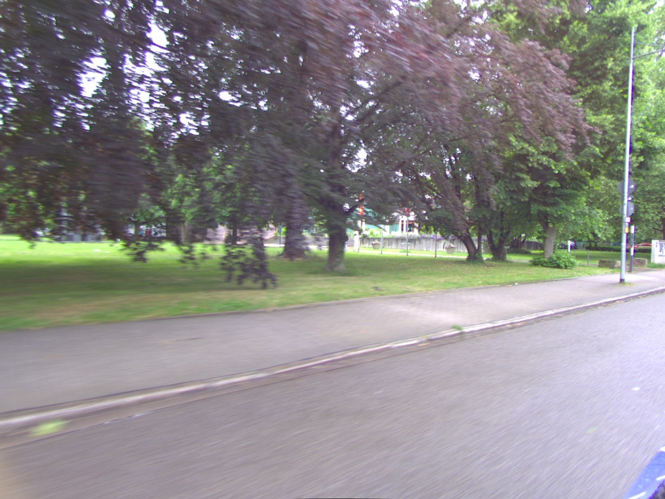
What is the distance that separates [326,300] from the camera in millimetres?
9145

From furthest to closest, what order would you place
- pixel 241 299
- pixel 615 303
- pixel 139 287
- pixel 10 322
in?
pixel 615 303
pixel 139 287
pixel 241 299
pixel 10 322

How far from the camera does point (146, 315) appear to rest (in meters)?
7.00

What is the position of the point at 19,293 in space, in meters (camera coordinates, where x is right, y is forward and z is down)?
(-6.06, 8.15, 0.82)

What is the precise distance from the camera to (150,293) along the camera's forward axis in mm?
8705

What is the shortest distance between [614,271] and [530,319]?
1562 centimetres

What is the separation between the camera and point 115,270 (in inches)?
510

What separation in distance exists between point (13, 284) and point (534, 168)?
71.0ft

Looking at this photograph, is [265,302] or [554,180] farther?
[554,180]

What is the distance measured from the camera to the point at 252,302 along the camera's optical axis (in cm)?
836

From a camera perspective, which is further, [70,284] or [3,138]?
[3,138]

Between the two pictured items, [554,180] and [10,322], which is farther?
[554,180]

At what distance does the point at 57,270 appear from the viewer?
12868mm

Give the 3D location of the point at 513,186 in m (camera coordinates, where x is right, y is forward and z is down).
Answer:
(8.92, 20.10, -3.00)

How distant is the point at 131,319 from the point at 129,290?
2491 mm

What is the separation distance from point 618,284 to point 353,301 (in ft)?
38.5

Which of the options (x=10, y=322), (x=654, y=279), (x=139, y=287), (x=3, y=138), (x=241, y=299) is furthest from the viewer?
(x=654, y=279)

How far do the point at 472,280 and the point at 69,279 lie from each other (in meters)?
11.6

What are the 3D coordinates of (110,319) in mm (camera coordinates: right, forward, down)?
(-3483, 6583, 1066)

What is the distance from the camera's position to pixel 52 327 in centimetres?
602

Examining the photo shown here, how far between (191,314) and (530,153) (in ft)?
59.0

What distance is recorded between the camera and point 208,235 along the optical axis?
8.67 meters

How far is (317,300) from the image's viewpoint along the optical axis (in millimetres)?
9042
